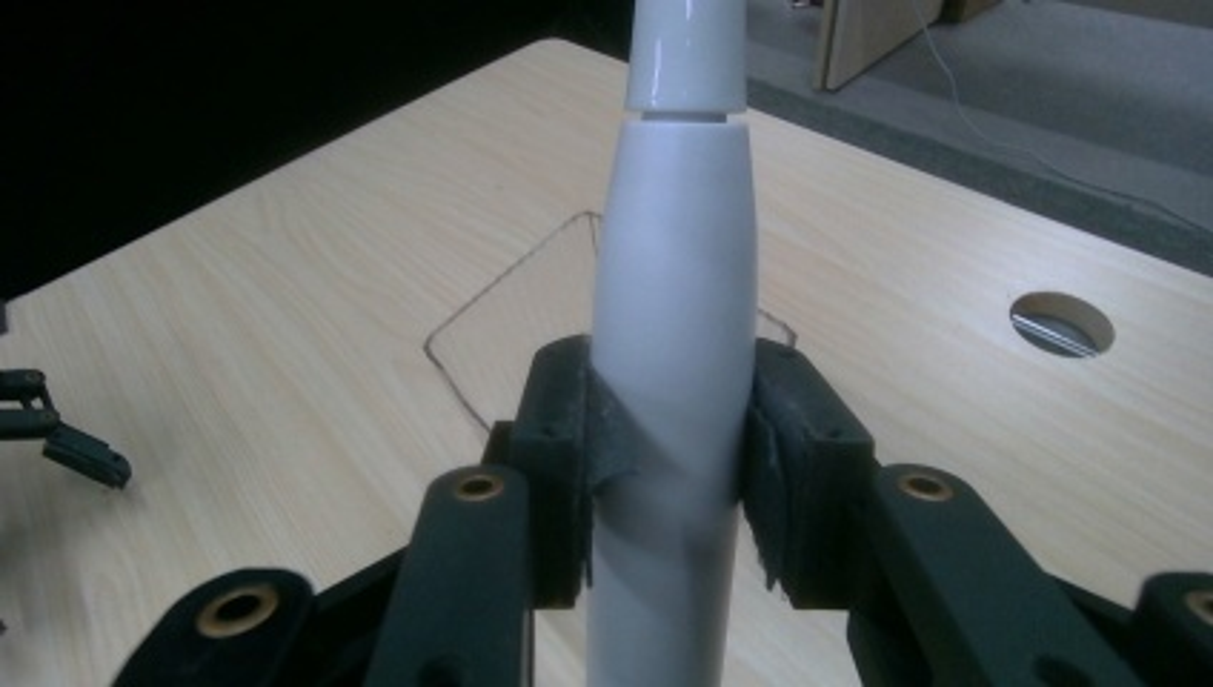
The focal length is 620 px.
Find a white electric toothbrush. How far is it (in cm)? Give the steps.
Location: (676, 290)
Edge pixels: (593, 342), (753, 344)
Span in the image = sqrt((753 - 593)^2 + (344 - 342)^2) = 160 px
Physical span: about 2.3 cm
Depth = focal length * physical span / span in the image = 620 * 2.3 / 160 = 8.9 cm
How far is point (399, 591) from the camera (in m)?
0.055
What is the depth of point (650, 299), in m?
0.084
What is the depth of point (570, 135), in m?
0.519
